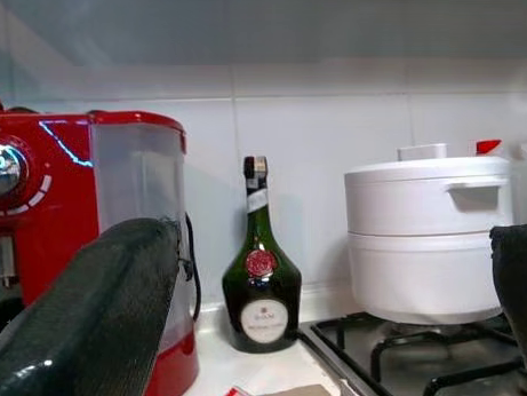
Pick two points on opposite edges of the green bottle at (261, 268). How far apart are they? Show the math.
Real span ≈ 23.5 cm
Opposite edges: (261, 156), (261, 349)
Span in pixels = 349 − 156 = 193 px
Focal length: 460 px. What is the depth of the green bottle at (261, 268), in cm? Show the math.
Depth = focal length × real span ÷ span in pixels = 460 × 23.5 ÷ 193 = 56.0 cm
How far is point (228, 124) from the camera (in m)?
0.668
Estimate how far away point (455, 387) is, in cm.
39.1
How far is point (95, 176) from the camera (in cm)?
40.8
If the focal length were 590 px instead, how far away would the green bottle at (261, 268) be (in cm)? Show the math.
Depth = focal length × real span ÷ span in pixels = 590 × 23.5 ÷ 193 = 71.8 cm
